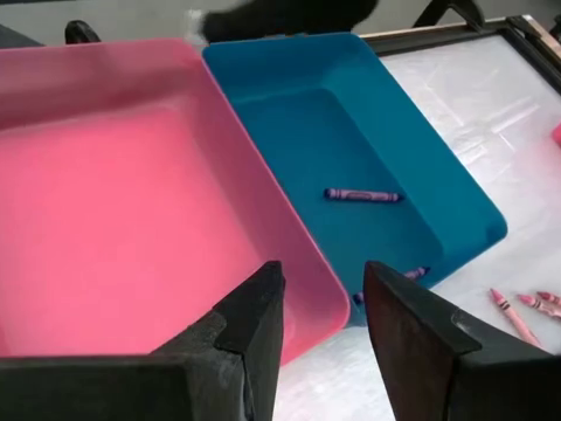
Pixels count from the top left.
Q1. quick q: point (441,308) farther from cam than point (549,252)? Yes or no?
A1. No.

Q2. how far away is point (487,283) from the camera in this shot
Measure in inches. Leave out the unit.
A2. 15

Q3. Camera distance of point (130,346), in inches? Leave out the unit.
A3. 9

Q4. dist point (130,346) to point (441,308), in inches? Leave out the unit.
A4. 8

